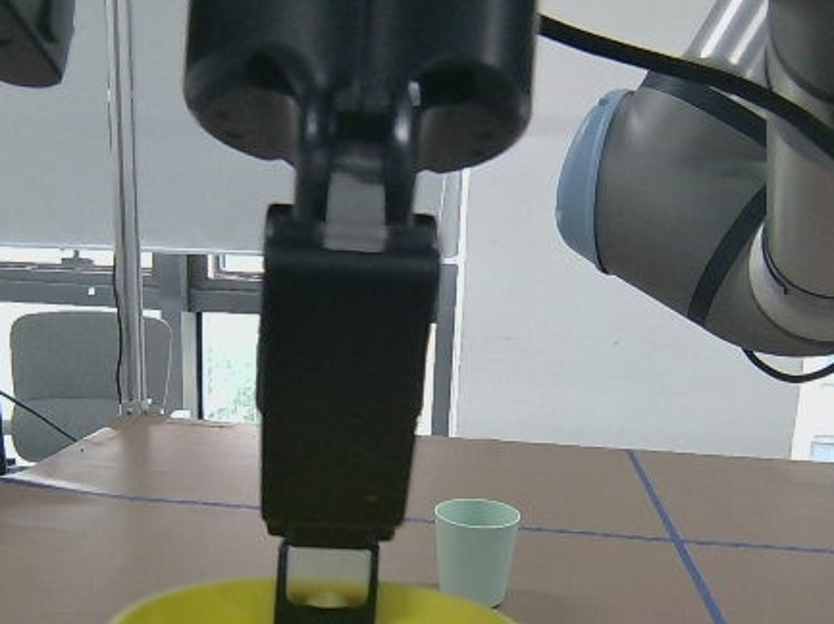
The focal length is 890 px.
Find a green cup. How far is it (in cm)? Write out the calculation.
Location: (486, 553)
Edge pixels: (438, 552), (513, 552)
Apparent size = 513 - 438 = 75 px
Actual size ≈ 6.6 cm
Distance = focal length * actual size / apparent size = 890 * 6.6 / 75 = 78.3 cm
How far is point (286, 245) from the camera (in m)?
0.133
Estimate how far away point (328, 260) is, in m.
0.133
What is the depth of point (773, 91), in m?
0.306
